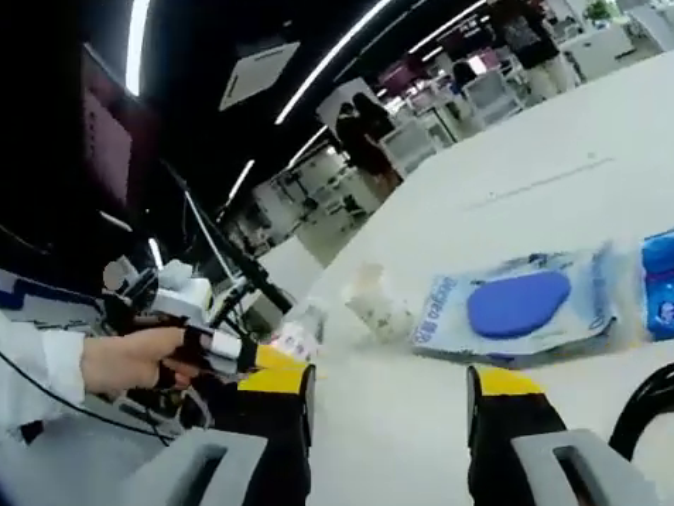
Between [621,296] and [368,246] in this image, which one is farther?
[368,246]

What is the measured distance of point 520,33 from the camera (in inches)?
59.73

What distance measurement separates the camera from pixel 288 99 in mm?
4830

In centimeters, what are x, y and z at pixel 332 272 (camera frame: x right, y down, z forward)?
(-1.1, 5.0, 78.7)

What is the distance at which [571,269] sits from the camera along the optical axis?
0.691ft

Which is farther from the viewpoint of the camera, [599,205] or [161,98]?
[161,98]

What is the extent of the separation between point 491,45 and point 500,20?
89.7 cm

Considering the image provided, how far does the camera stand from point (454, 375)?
0.792 feet

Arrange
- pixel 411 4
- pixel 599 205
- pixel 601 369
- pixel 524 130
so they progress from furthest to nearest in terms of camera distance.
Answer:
pixel 411 4, pixel 524 130, pixel 599 205, pixel 601 369

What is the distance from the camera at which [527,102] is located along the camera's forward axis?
232.9 cm

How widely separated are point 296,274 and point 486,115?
85.16 inches

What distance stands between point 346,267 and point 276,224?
5.051m

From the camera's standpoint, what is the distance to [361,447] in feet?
0.803

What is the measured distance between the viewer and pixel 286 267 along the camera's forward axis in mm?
2263

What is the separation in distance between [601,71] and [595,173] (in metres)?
2.743

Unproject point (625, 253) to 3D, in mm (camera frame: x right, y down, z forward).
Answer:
(253, 5, 174)

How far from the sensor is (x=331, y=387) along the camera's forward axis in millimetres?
363

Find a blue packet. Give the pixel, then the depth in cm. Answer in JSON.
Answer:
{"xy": [522, 307], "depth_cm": 22.7}
